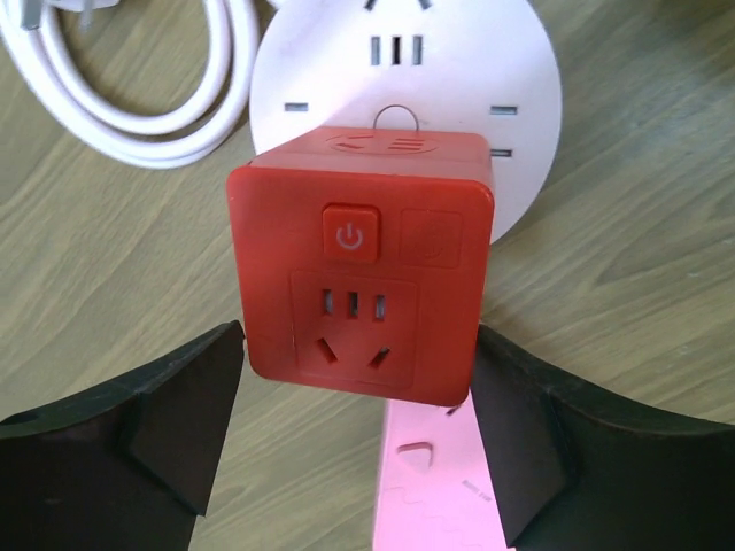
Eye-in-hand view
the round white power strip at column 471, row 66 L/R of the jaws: Right
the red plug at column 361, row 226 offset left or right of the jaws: 4 mm right
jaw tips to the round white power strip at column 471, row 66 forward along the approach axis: 62 mm
